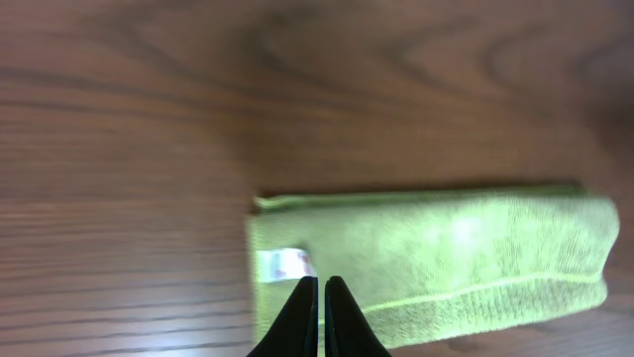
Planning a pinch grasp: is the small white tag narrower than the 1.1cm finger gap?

No

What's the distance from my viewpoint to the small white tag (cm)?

Roughly 23.0cm

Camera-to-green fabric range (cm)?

Roughly 26.8cm

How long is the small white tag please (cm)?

Roughly 3.5cm

